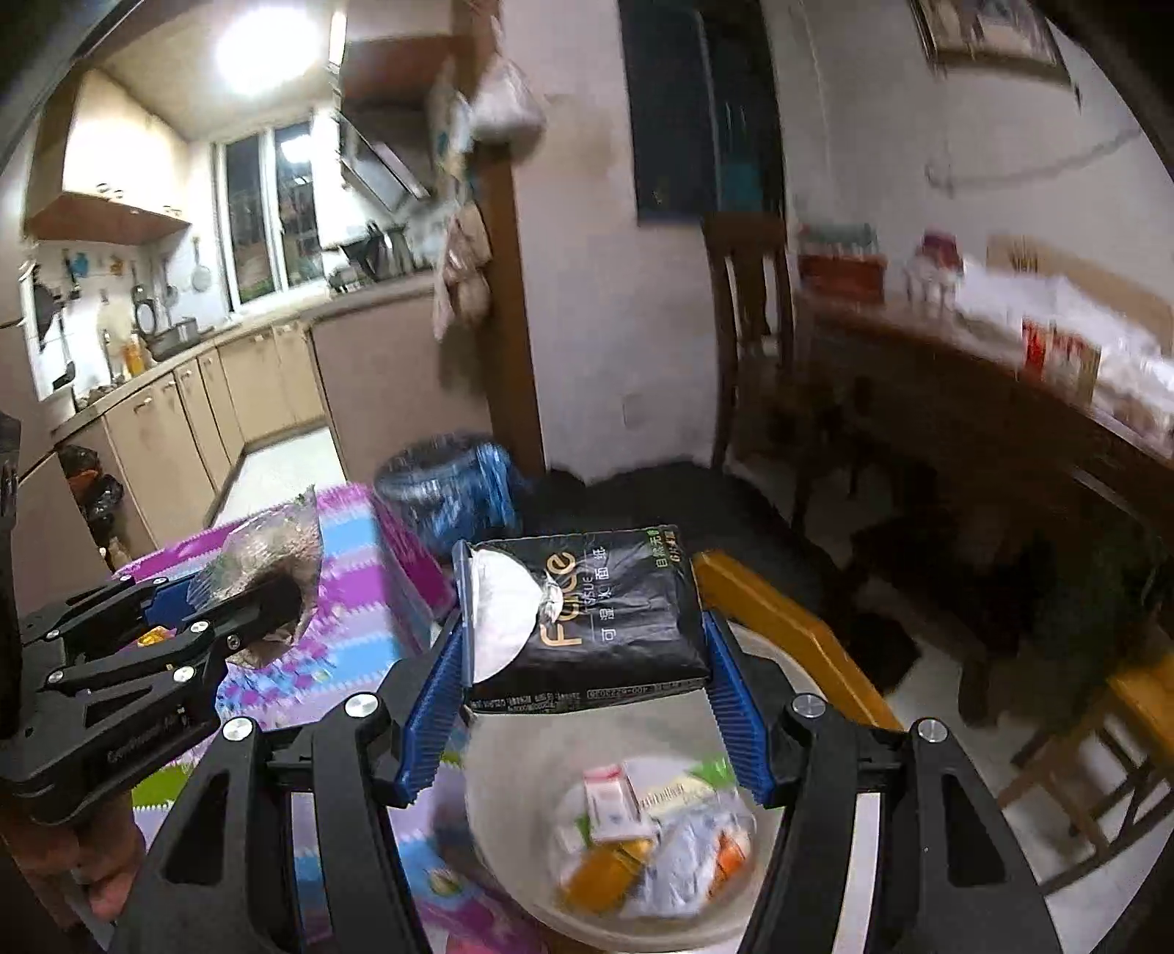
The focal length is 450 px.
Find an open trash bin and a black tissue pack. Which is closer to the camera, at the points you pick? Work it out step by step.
Open trash bin: pixel (514, 845), depth ≈ 29.1 cm
Black tissue pack: pixel (588, 617), depth ≈ 10.8 cm
Comparison: 10.8 < 29.1
Closer to the camera: black tissue pack
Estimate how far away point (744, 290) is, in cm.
129.6
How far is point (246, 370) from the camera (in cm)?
207.0
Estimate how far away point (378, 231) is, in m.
1.264
